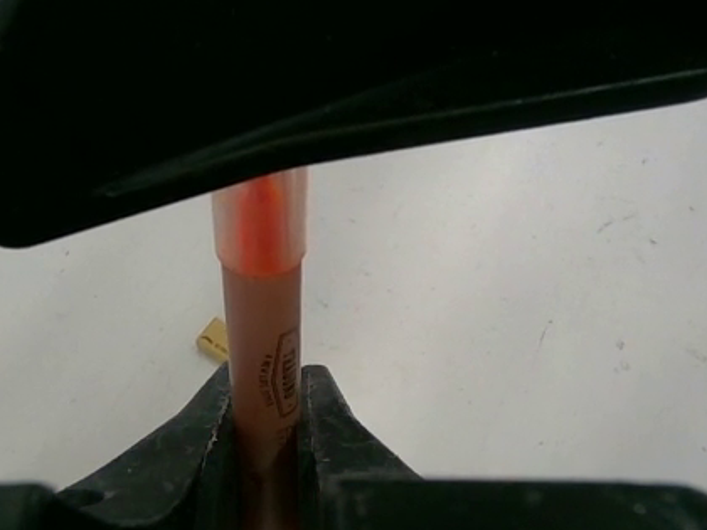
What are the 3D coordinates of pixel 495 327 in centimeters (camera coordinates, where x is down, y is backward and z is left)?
(4.3, -46.3, -9.7)

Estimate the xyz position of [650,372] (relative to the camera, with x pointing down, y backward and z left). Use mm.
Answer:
(73, -454, -199)

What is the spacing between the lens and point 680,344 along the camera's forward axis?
0.47m

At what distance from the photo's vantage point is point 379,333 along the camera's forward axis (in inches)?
17.80

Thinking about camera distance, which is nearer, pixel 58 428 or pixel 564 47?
pixel 564 47

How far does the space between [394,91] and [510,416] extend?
1.255 feet

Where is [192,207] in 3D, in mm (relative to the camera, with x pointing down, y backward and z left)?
(-43, -499, 123)

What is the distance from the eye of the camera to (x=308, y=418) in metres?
0.11

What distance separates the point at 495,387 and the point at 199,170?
0.39m

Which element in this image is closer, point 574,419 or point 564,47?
point 564,47

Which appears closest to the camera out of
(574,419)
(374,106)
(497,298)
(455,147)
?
(374,106)

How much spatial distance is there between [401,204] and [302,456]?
432 mm

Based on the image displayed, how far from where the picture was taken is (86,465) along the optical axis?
380mm

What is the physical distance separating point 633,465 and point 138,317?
1.094ft

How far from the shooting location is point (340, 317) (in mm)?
457

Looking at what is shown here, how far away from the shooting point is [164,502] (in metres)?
0.07

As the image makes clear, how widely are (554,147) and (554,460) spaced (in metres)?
0.27

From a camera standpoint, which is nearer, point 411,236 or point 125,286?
point 125,286

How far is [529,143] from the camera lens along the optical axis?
22.33 inches

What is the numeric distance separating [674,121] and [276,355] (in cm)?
59.1

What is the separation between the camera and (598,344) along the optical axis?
463mm

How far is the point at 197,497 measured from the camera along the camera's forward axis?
77mm

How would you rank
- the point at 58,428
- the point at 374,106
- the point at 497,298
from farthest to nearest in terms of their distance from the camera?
the point at 497,298
the point at 58,428
the point at 374,106
